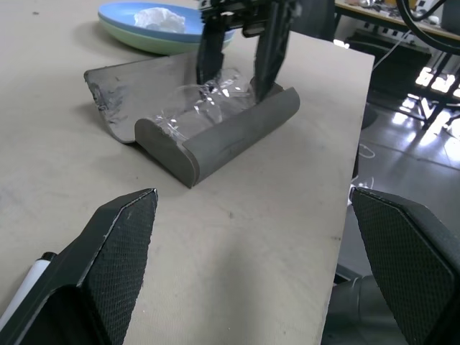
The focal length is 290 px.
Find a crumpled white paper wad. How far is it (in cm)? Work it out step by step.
Location: (161, 19)
Edges: (133, 16), (185, 22)
Apparent size = sqrt((185 - 133)**2 + (22 - 16)**2) = 52 px
Real size ~ 6.2 cm
Depth = focal length * real size / apparent size = 290 * 6.2 / 52 = 34.6 cm
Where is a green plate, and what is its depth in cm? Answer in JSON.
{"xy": [143, 44], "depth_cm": 33.3}
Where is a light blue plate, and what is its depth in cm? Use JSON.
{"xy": [122, 11], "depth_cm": 38.8}
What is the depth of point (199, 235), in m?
0.156
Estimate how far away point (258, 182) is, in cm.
20.1
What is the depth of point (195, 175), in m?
0.176
